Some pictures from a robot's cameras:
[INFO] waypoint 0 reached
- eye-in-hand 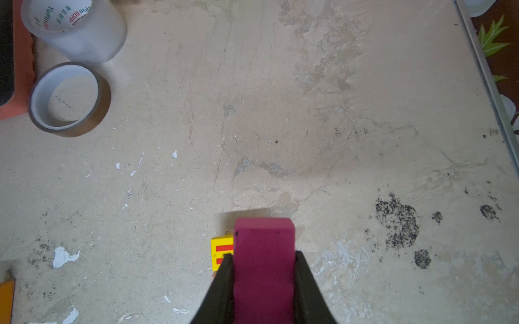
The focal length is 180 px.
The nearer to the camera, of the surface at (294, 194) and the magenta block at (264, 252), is the magenta block at (264, 252).
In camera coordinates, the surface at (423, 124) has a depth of 23.2 centimetres.
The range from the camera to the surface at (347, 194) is 21.7 centimetres.
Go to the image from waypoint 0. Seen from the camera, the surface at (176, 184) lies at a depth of 22.2 centimetres.
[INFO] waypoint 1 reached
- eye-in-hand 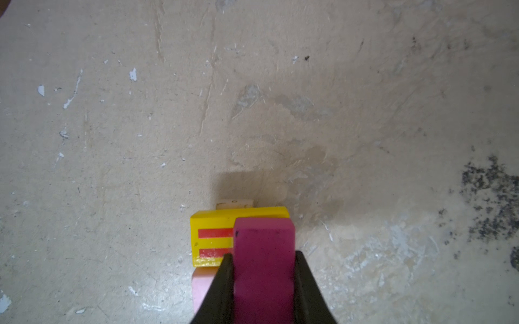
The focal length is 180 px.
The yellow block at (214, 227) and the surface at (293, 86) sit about 10.4 centimetres from each other.
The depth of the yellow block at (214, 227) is 10.6 centimetres.
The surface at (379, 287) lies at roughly 13.3 centimetres from the camera.
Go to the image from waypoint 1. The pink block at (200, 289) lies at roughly 10.6 centimetres from the camera.
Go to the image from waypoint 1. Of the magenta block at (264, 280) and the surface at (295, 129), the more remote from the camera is the surface at (295, 129).
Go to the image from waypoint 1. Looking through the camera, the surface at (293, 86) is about 13.3 centimetres away.
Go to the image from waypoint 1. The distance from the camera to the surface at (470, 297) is 13.1 centimetres.
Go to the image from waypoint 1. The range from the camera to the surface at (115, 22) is 13.6 centimetres.
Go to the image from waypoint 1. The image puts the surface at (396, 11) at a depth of 13.1 centimetres.
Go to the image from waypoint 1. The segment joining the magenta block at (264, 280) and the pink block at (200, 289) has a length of 4.7 centimetres.
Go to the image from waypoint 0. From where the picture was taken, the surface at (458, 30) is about 25.7 centimetres away.
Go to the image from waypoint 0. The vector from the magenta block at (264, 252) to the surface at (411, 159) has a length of 23.6 centimetres.
